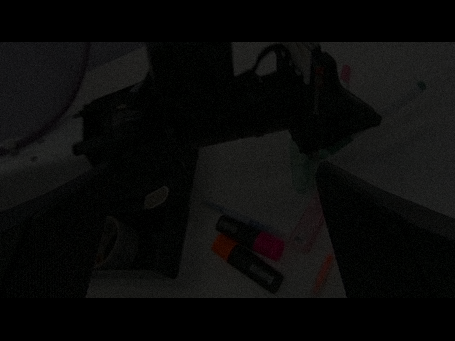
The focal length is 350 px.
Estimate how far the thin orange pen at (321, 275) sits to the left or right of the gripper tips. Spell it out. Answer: right: twelve centimetres
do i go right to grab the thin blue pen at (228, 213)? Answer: yes
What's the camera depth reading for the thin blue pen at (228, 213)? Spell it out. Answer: forty-nine centimetres
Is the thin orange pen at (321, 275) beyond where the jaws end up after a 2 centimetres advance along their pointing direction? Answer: yes
